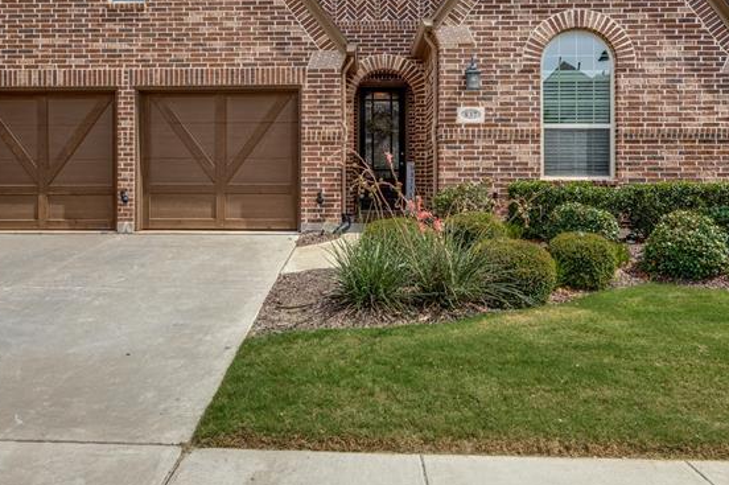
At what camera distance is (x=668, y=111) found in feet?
37.9

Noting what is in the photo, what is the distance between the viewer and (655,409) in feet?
15.8

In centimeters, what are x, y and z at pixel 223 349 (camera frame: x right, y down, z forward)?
(-123, 92, 603)

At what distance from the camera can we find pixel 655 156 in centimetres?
1162

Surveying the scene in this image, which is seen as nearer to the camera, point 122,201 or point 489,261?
point 489,261

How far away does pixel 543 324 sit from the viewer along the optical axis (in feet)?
21.2

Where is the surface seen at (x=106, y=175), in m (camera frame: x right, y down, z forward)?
(-4.59, -1.21, 11.91)

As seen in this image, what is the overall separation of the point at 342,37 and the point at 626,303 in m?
6.78

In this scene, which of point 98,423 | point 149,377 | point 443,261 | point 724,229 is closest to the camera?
point 98,423

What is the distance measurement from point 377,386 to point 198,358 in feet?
5.51

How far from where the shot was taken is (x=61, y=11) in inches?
454

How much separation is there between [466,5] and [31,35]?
25.1 ft

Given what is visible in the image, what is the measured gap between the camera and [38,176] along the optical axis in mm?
11935

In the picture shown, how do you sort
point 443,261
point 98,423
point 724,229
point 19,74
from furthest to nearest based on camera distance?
point 19,74 → point 724,229 → point 443,261 → point 98,423

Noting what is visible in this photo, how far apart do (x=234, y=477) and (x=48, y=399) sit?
6.23 feet

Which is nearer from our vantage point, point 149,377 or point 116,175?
point 149,377

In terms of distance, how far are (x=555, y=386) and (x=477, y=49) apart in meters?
7.81

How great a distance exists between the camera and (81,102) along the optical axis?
1182cm

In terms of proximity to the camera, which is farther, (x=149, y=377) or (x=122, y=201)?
(x=122, y=201)

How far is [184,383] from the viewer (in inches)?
207

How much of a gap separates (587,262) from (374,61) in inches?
299

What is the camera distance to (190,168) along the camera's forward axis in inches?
470

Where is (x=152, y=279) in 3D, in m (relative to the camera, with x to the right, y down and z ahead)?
(-2.65, 0.45, 8.49)
